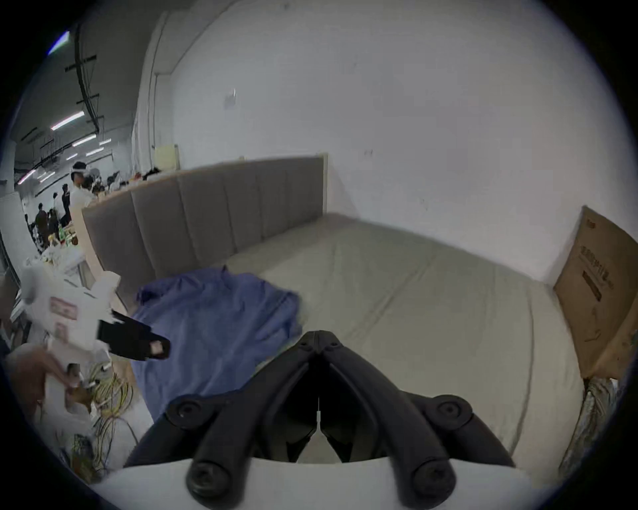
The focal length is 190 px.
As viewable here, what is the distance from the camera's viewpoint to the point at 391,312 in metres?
0.46

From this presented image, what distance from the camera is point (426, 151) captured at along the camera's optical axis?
2.346ft

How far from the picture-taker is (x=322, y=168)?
3.384 ft

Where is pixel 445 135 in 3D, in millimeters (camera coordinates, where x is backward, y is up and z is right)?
(-625, 554, 583)

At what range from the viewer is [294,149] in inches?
45.19

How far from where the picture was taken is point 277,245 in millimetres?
788

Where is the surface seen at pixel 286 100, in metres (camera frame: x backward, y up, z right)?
(-0.996, 1.062, -0.223)

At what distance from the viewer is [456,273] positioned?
605 mm

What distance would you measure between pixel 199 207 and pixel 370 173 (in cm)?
84.0

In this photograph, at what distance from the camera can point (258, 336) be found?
1.268 feet

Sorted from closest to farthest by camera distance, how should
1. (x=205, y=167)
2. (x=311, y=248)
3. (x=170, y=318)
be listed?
(x=170, y=318)
(x=205, y=167)
(x=311, y=248)

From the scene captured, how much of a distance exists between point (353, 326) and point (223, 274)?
444mm

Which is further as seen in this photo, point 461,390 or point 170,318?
point 170,318

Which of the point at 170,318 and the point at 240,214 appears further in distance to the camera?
the point at 240,214

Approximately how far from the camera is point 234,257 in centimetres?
70.1

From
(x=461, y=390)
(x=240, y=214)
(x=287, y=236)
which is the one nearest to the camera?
(x=461, y=390)

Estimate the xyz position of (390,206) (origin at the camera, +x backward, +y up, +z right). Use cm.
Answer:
(-95.2, 26.7, 39.1)

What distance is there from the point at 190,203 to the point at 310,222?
641 mm

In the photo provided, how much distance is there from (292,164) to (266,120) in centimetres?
72.6

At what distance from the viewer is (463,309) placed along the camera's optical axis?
1.459 feet

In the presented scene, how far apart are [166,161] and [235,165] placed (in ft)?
10.27

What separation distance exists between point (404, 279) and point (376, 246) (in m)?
0.24

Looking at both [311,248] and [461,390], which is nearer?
[461,390]
